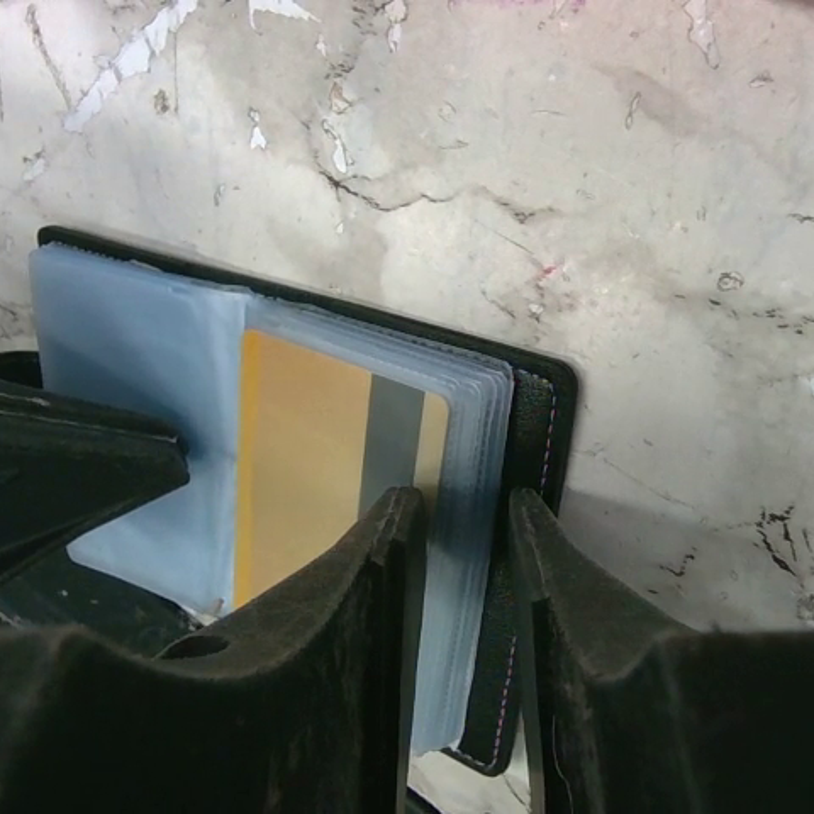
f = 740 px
how much further forward from the fingertips to the tan-gold credit card at (341, 428)
Close to 1.6 cm.
The tan-gold credit card at (341, 428) — left of the gripper or not? Return a boolean.
True
Along the approach axis only, how far from the fingertips to the black card holder at (545, 380)?
Roughly 1.4 cm ahead of the tips.
From the wrist camera view, is the black card holder at (545, 380) on the gripper's left side? Return a boolean.
False
